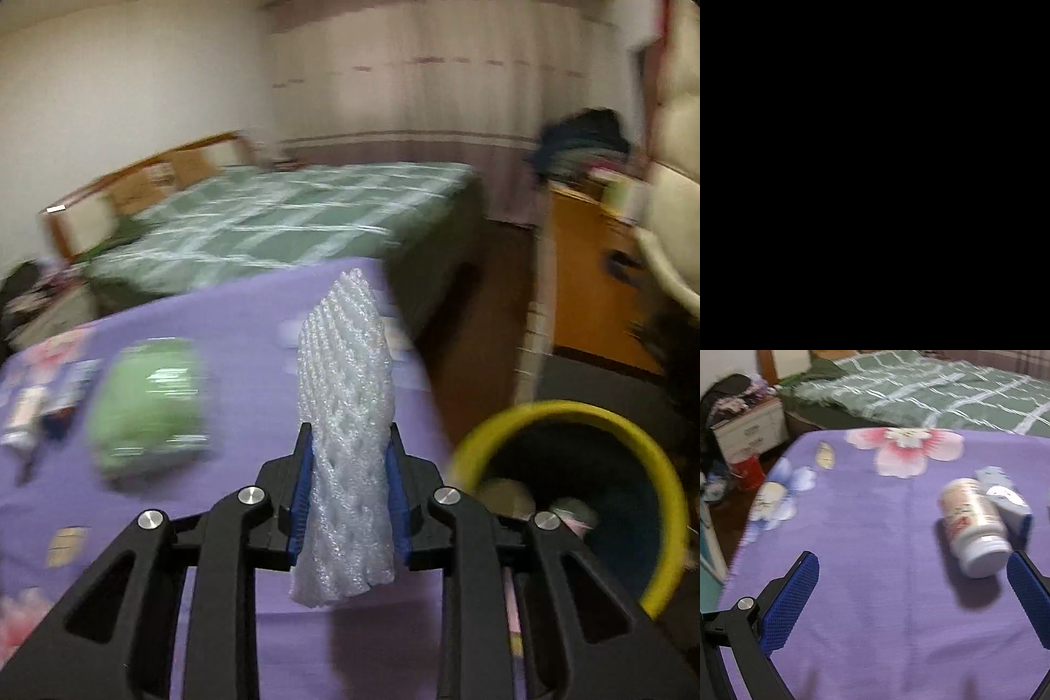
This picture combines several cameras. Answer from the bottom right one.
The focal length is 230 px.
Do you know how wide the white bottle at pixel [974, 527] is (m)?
0.049 metres.

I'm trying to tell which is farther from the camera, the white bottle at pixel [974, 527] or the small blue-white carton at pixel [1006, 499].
The small blue-white carton.

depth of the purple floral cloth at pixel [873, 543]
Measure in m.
0.212 metres.

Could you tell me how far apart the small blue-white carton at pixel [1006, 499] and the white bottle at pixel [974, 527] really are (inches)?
3.2 inches.

